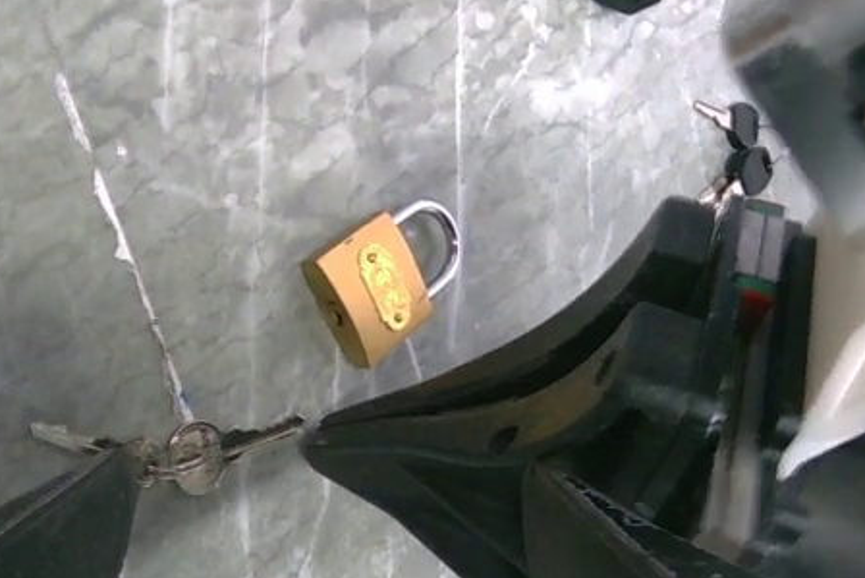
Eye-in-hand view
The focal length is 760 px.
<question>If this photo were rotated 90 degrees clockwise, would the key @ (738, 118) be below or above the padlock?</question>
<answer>below</answer>
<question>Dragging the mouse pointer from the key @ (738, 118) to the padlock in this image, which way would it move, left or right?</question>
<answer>left</answer>
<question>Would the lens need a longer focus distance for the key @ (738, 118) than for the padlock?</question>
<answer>yes</answer>
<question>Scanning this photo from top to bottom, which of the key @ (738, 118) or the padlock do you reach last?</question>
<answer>the padlock</answer>
